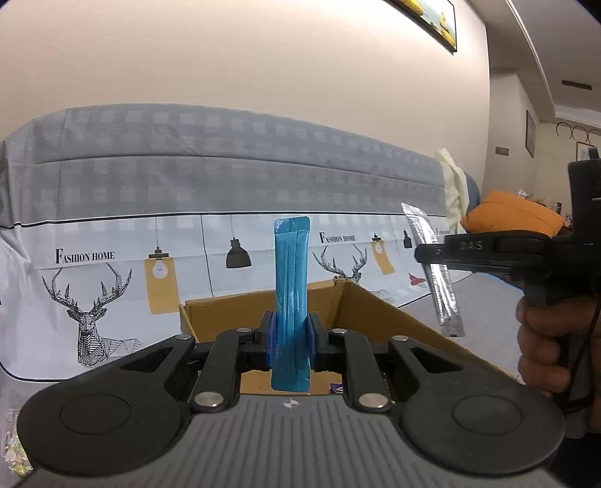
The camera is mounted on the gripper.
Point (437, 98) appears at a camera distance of 114.1 centimetres.
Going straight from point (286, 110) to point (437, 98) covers 90.5 centimetres.
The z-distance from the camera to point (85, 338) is 35.2 centimetres.
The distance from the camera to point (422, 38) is 100.5 centimetres.
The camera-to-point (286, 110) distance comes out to 78.3 centimetres.
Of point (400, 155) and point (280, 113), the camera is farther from point (400, 155).
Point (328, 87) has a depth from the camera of 82.9 centimetres.
